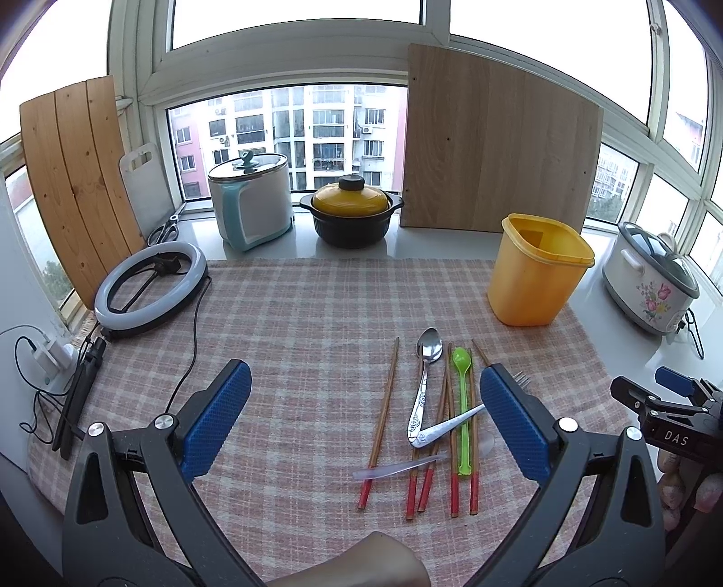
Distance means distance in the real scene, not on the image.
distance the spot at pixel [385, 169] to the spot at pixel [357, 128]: 0.13 m
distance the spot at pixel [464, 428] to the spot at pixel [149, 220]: 0.78 m
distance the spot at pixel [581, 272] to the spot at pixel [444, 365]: 0.23 m
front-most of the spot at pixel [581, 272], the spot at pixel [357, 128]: the spot at pixel [581, 272]
